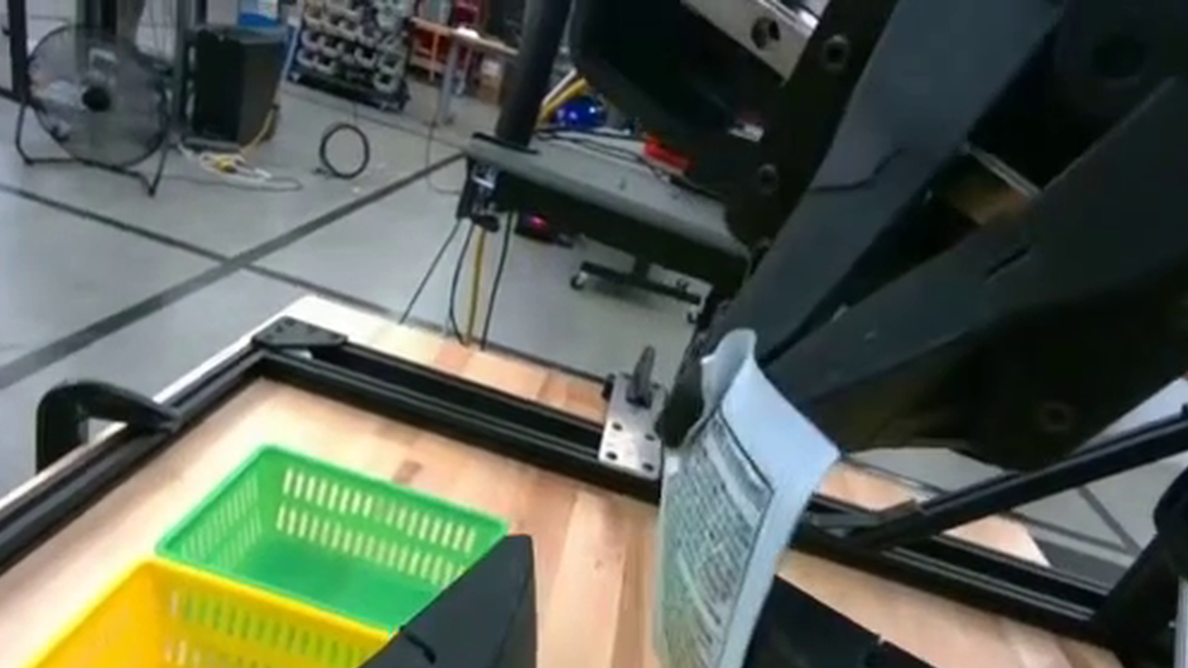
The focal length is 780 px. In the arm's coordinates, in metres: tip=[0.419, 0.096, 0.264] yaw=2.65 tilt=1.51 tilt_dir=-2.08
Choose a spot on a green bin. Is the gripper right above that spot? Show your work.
Green bin: pixel (310, 530)
Spot straight below the gripper: (624, 573)
Offset right in the image ≈ -0.109 m
Offset up in the image ≈ 0.308 m
Image right, in the arm's axes = (cos(yaw), sin(yaw)) = (cos(2.65), sin(2.65)) = (-0.882, 0.472)
Image up, in the arm's axes = (-sin(yaw), cos(yaw)) = (-0.472, -0.882)
Move = offset right × image right + offset up × image up = -0.109 × (-0.882, 0.472) + 0.308 × (-0.472, -0.882) = (-0.049, -0.323) m
New position = tip + move = (0.419, 0.096) + (-0.049, -0.323) = (0.370, -0.227) m
Distance to move = √((-0.049)² + (-0.323)²) = 0.327 m
Lined up (within 0.02 m)? 0.327 ≥ 0.02, so no
